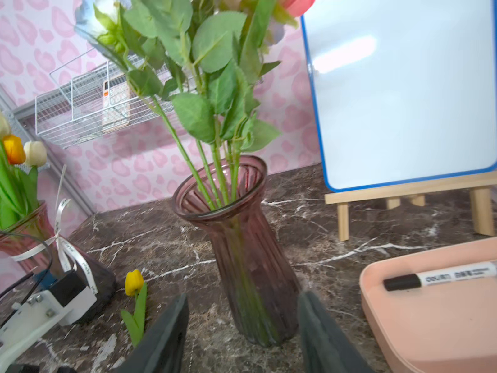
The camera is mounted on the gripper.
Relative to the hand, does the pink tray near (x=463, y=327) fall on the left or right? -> right
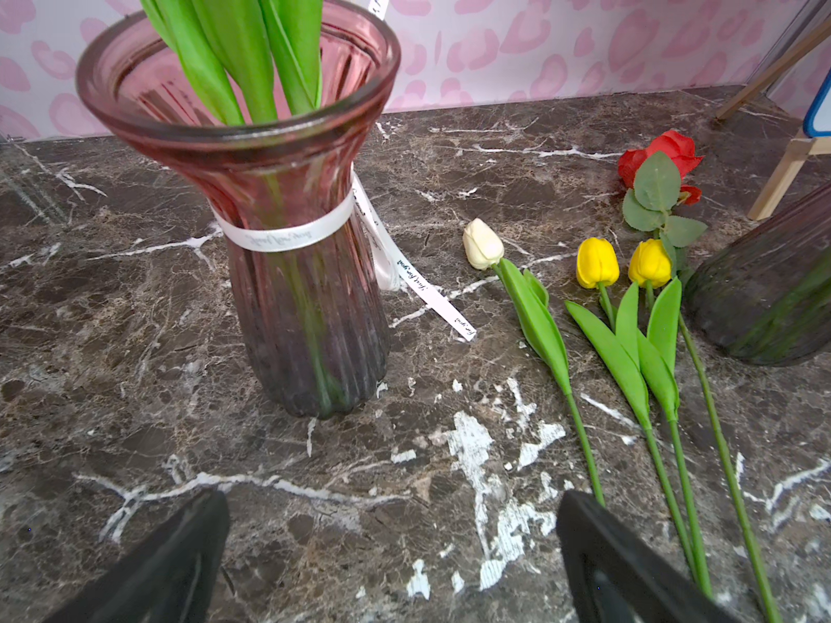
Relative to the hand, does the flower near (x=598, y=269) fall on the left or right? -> right
